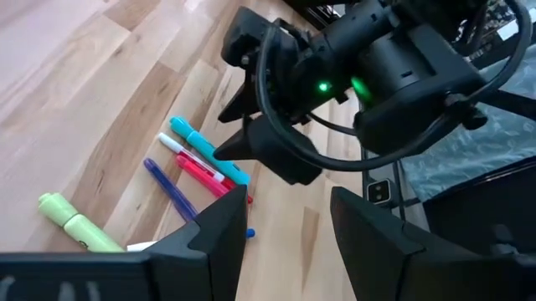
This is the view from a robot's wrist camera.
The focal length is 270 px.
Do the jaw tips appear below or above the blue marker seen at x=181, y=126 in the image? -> below
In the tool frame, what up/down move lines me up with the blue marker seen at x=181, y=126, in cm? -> down 2.6
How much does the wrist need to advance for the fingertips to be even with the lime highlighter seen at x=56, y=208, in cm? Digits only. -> 9.3
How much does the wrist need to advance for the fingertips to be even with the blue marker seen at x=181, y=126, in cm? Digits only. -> 21.8
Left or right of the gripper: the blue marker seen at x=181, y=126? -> left
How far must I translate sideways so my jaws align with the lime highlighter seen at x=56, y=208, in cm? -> left 18.4
